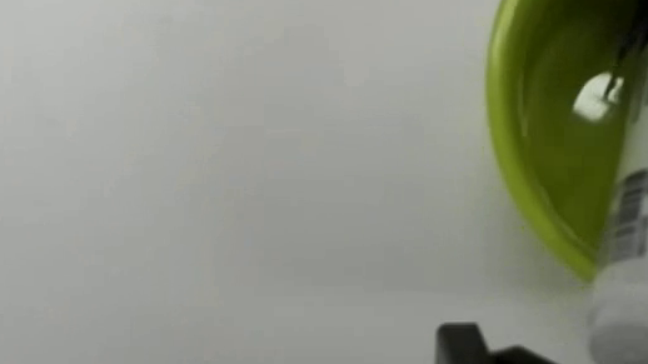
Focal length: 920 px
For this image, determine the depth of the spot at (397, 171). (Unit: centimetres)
Its depth is about 25.8 cm.
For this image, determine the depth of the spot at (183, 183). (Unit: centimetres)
Its depth is about 27.1 cm.
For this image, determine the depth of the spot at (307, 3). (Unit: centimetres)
Its depth is about 26.6 cm.
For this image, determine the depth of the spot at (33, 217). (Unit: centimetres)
Its depth is about 28.0 cm.
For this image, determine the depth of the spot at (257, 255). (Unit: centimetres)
Its depth is about 26.5 cm.
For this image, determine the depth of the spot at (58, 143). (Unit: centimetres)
Its depth is about 27.9 cm.
